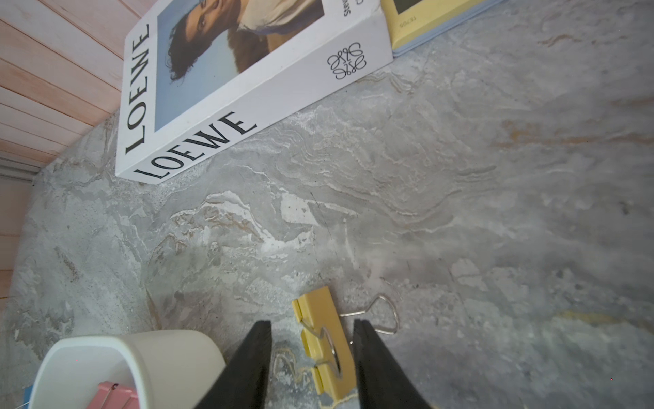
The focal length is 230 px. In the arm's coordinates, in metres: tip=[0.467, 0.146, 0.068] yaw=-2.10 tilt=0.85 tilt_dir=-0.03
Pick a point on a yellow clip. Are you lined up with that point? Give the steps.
Yellow clip: at (331, 353)
Where the gripper would land if it went straight down: (355, 311)
Error right in the image ≈ -0.009 m
Error up in the image ≈ -0.018 m
Image right, in the arm's axes = (cos(yaw), sin(yaw)) = (cos(-2.10), sin(-2.10)) = (-0.505, -0.863)
Image up, in the arm's axes = (-sin(yaw), cos(yaw)) = (0.863, -0.505)
Move = error right · image right + error up · image up = -0.009 · (-0.505, -0.863) + (-0.018) · (0.863, -0.505) = (-0.011, 0.017) m
Goal = tip + move = (0.467, 0.146) + (-0.011, 0.017) = (0.456, 0.163) m
Length of the move = √((-0.011)² + 0.017²) = 0.02025 m
Lined up (within 0.02 m)? 0.02025 ≥ 0.02, so no
